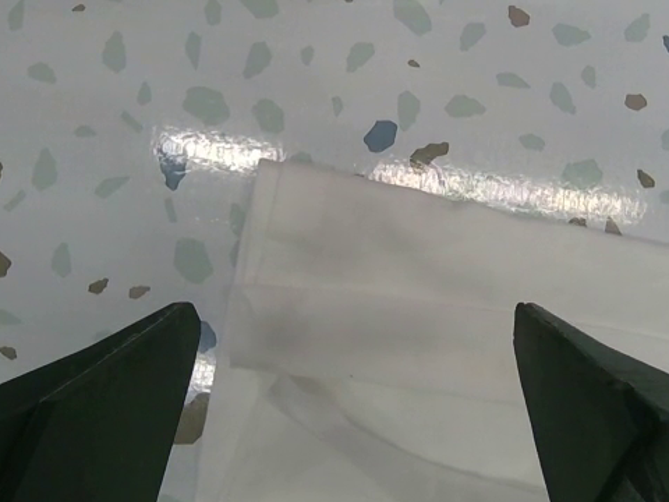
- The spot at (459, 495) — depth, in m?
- Looks like 0.236 meters.
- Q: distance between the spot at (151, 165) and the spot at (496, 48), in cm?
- It comes to 15.8 centimeters.
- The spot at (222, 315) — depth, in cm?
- I'd say 23.6 centimeters.
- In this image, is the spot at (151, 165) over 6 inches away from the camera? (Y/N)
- Y
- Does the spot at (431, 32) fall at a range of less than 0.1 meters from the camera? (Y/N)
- N
